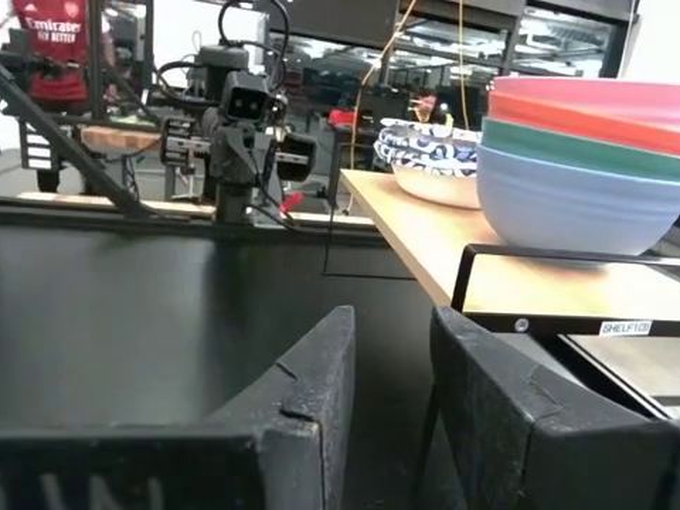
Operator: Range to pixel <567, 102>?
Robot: Approximately 27.4 centimetres.
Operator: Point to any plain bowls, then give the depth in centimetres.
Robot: <604, 163>, 25.7 centimetres
